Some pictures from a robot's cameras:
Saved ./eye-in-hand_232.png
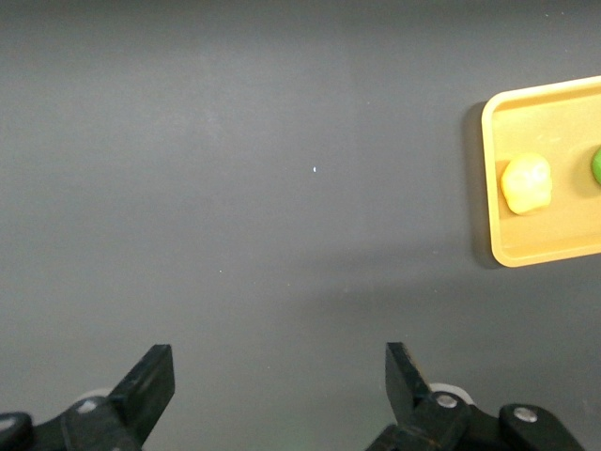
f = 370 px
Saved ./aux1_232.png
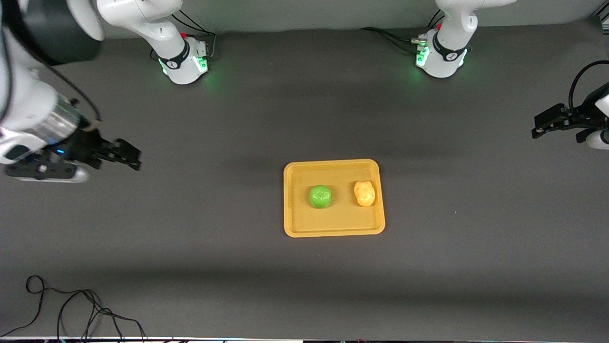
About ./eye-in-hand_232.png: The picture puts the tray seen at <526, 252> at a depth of 0.564 m.
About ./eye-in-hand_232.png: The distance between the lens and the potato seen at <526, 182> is 0.511 m.
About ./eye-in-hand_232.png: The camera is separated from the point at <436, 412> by 0.100 m.
